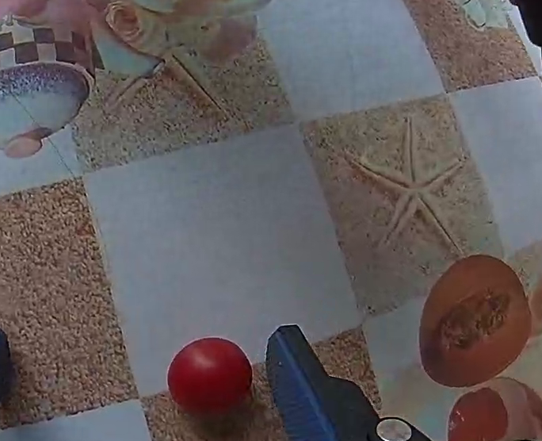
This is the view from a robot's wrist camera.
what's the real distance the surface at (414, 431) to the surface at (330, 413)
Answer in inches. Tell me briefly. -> roughly 0.7 inches
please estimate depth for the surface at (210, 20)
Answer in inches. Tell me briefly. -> 5.8 inches.
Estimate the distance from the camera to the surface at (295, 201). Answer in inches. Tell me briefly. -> Looks like 5.6 inches.
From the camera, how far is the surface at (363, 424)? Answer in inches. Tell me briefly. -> Estimated at 3.3 inches.
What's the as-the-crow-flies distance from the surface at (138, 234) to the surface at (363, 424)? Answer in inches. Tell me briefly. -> Around 3.0 inches.
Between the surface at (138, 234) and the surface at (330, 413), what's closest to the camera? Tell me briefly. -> Closer: the surface at (330, 413)
